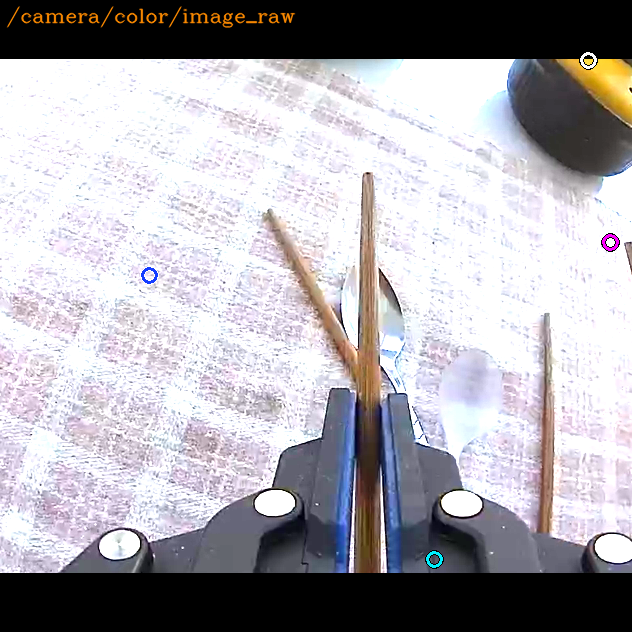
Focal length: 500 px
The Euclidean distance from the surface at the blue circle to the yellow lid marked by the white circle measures 364 mm.
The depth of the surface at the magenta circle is 356 mm.
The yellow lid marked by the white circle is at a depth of 321 mm.
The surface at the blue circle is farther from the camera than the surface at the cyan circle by 154 mm.
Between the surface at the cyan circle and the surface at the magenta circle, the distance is 374 mm.
